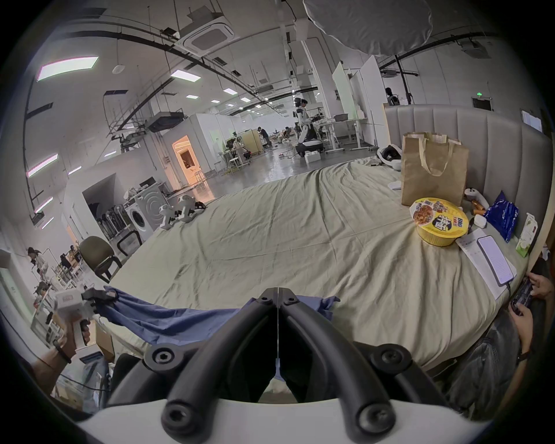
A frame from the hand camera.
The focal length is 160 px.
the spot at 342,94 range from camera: 315.4 centimetres.
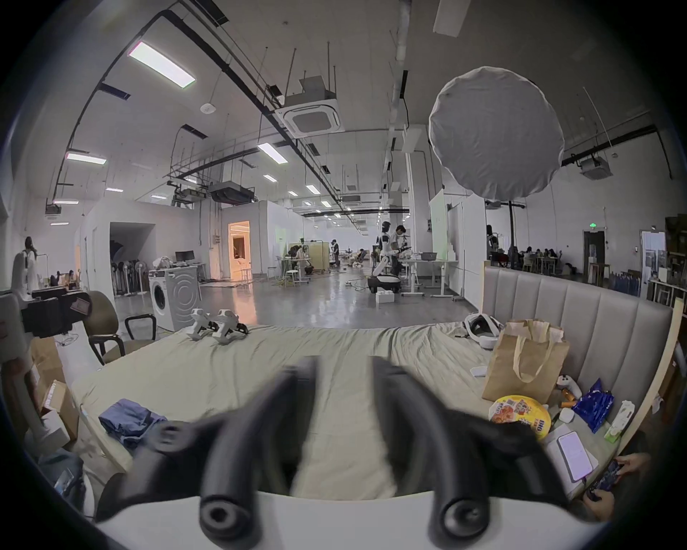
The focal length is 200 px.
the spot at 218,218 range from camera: 695.7 centimetres.
